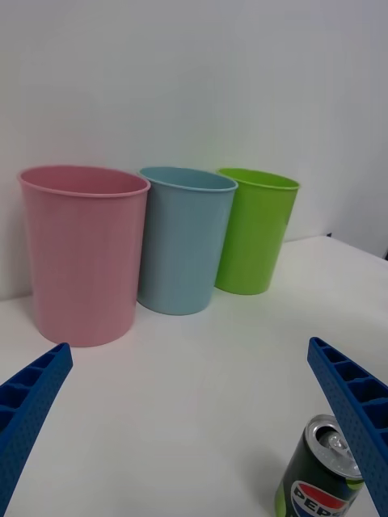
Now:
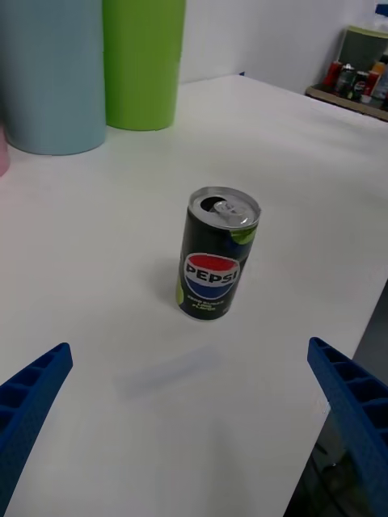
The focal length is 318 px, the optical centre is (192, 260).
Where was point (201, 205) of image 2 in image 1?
[316, 435]
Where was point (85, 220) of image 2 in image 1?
[193, 392]
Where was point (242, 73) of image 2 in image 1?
[329, 235]
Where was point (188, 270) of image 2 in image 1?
[296, 493]
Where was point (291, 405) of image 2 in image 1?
out of view
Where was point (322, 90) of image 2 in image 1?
out of view
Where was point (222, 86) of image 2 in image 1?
[313, 247]
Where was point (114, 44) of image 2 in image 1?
[232, 231]
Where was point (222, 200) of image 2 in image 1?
[335, 432]
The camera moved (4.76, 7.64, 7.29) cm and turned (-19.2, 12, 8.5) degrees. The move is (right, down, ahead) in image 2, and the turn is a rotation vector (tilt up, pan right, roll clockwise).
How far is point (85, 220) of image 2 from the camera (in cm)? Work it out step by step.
In image 1: (193, 392)
Lens distortion: small
Corrected for the turn = (193, 392) rotated by (19.2, -12, -8.5) degrees = (138, 283)
Shift in y = 283 - 220 = 63 px
Pixels from centre = 283 - 260 = 23 px
Depth = (focal length * move down - pixels from centre * move ahead) / shift = (318 * 7.64 - 23 * 7.29) / 63 = (2429.52 - 167.67) / 63 = 2261.85 / 63 = 35.9 cm
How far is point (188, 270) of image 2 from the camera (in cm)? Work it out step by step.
In image 1: (296, 493)
Lens distortion: small
Corrected for the turn = (296, 493) rotated by (19.2, -12, -8.5) degrees = (236, 342)
Shift in y = 342 - 270 = 72 px
Pixels from centre = 342 - 260 = 82 px
Depth = (focal length * move down - pixels from centre * move ahead) / shift = (318 * 7.64 - 82 * 7.29) / 72 = (2429.52 - 597.78) / 72 = 1831.74 / 72 = 25.4 cm
